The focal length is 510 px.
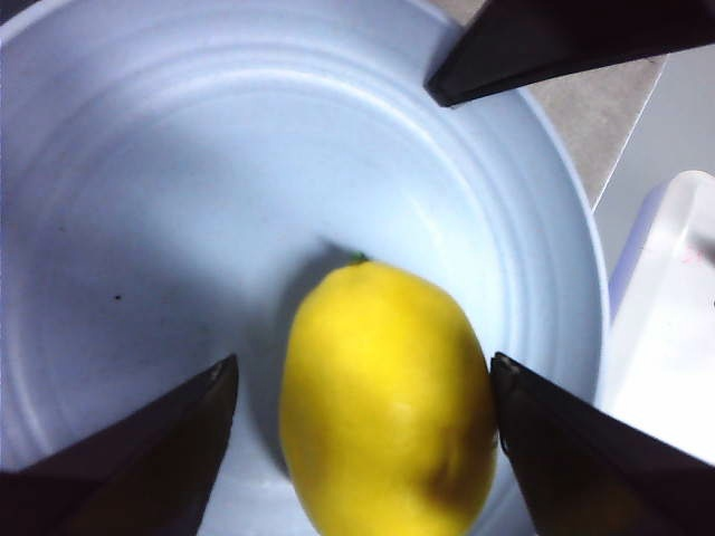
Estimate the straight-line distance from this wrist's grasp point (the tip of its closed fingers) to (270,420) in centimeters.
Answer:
6.4

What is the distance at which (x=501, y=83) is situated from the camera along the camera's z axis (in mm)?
153

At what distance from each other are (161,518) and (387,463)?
4.4 cm

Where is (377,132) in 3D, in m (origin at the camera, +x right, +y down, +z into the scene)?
(0.004, -0.052, 0.194)

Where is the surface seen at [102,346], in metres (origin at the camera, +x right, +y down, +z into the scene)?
(-0.080, 0.024, 0.156)

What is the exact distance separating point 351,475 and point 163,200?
0.115 metres

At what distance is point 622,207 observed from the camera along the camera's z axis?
1.044 feet

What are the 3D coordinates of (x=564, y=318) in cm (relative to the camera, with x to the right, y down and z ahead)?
(7.7, 1.9, 19.6)

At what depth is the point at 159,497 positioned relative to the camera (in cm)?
9.0

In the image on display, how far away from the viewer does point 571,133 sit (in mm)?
323

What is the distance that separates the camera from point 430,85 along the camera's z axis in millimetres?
173

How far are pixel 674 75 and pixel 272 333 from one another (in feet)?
1.115

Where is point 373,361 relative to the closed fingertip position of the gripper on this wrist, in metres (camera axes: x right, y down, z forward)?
(0.002, -0.006, -0.018)

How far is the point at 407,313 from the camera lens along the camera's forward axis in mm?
122

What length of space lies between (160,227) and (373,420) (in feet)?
0.348

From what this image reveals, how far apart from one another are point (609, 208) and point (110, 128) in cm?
27.8

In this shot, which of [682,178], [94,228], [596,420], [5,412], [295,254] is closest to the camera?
[596,420]

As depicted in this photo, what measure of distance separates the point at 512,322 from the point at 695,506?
14.0 cm

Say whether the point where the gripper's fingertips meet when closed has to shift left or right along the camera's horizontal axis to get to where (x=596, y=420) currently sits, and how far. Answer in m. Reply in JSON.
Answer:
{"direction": "right", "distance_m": 0.043}

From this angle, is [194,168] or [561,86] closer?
[194,168]

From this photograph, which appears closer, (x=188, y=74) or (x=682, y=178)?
(x=188, y=74)

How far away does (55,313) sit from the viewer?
150mm

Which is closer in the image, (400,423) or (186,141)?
(400,423)

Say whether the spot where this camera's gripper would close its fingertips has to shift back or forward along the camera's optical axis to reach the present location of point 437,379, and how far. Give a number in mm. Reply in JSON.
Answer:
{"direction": "back", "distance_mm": 18}

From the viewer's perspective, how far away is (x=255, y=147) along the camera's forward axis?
0.187 meters

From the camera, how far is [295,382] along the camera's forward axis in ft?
0.417

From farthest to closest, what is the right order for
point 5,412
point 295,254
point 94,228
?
point 295,254
point 94,228
point 5,412
